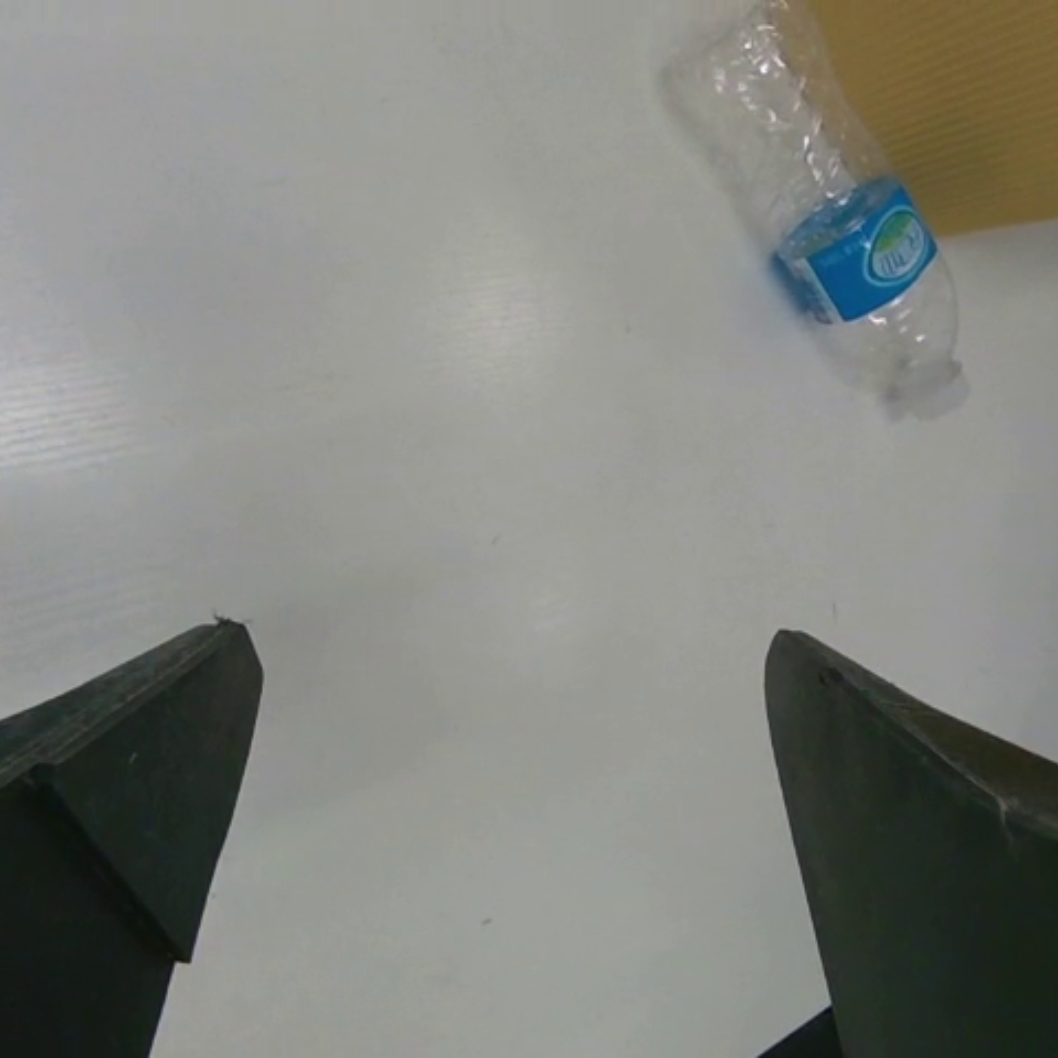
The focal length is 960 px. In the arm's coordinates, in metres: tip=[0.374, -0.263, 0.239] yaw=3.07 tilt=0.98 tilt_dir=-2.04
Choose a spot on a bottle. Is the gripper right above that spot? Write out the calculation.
Bottle: at (794, 153)
Spot straight below the gripper: (218, 575)
Offset right in the image: about 0.242 m
Offset up in the image: about 0.188 m
Image right, in the arm's axes = (cos(yaw), sin(yaw)) = (cos(3.07), sin(3.07)) = (-0.997, 0.072)
Image up, in the arm's axes = (-sin(yaw), cos(yaw)) = (-0.072, -0.997)
Move = offset right * image right + offset up * image up = 0.242 * (-0.997, 0.072) + 0.188 * (-0.072, -0.997) = (-0.255, -0.170) m
New position = tip + move = (0.374, -0.263) + (-0.255, -0.170) = (0.119, -0.433) m
Distance to move = sqrt((-0.255)^2 + (-0.170)^2) = 0.306 m
Lined up (within 0.02 m)? 0.306 >= 0.02, so no
